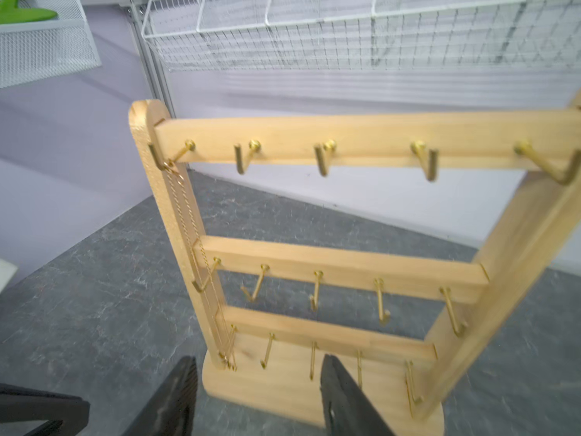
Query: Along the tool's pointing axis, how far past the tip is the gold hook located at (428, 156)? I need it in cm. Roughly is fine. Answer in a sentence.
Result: The forward distance from the fingertips along the gripper's axis to the gold hook located at (428, 156) is 5 cm.
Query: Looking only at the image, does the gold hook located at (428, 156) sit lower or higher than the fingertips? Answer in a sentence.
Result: In the image, the gold hook located at (428, 156) appears higher than the fingertips.
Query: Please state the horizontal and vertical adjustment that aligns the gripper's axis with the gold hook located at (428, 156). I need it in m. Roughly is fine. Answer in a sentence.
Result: Aligning the claw with the gold hook located at (428, 156) in gripper coordinates takes 0.07 m to the right and 0.06 m up.
